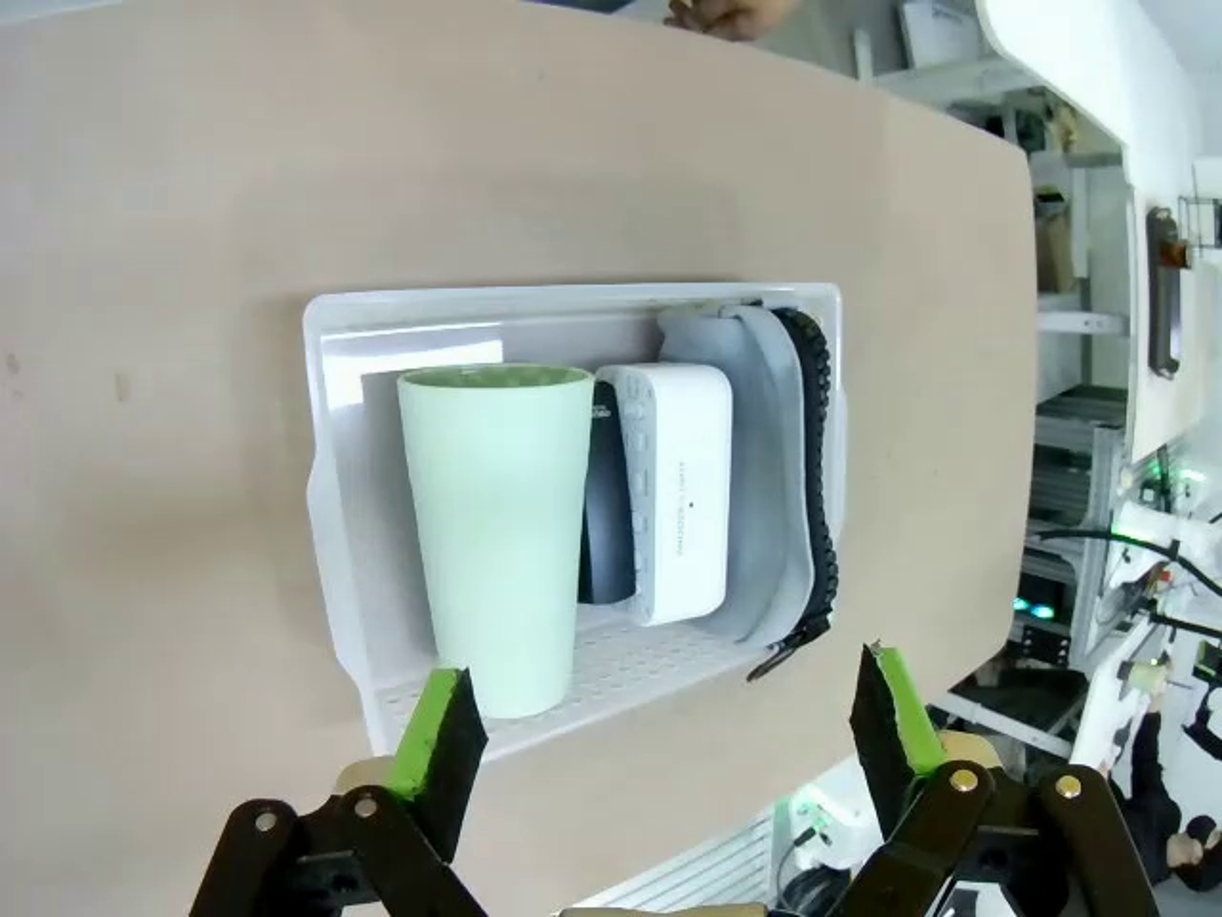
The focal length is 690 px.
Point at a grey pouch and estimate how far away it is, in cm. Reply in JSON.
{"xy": [745, 342], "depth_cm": 32.5}
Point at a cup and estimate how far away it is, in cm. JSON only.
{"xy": [493, 434], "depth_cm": 25.8}
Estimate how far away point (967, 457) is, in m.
0.513
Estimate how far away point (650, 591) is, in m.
0.344
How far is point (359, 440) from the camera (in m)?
0.303
